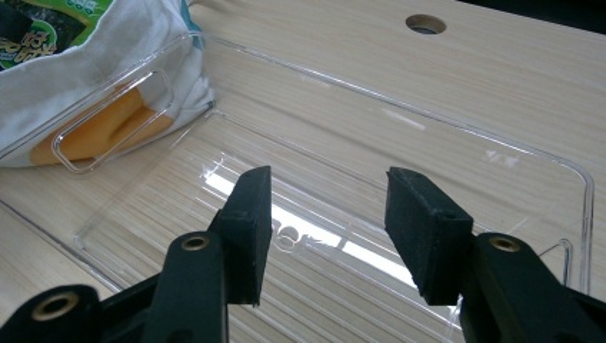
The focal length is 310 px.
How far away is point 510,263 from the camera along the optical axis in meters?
0.062

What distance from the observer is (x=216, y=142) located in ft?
0.868

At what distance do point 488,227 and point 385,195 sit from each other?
0.074m

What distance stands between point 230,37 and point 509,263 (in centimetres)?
37.0

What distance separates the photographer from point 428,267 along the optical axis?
7.5 cm

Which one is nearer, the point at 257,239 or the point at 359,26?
the point at 257,239

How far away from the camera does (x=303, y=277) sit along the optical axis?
7.71 inches

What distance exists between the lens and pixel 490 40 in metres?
0.360

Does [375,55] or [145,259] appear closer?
[145,259]

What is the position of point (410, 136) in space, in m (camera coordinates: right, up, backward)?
(0.094, 0.030, -0.269)

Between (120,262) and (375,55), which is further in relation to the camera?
(375,55)

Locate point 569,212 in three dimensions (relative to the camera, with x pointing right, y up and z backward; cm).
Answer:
(19.4, -3.0, -22.4)

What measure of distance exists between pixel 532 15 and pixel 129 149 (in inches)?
39.71

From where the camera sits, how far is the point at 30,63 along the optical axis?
16.2cm

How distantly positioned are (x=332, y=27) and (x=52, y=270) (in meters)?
0.357

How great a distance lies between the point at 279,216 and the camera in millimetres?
222

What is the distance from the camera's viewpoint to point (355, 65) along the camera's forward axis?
1.083 ft

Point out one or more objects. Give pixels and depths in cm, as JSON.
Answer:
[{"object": "tray", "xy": [500, 140], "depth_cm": 26.6}, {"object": "bag", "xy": [86, 79], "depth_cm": 18.3}]
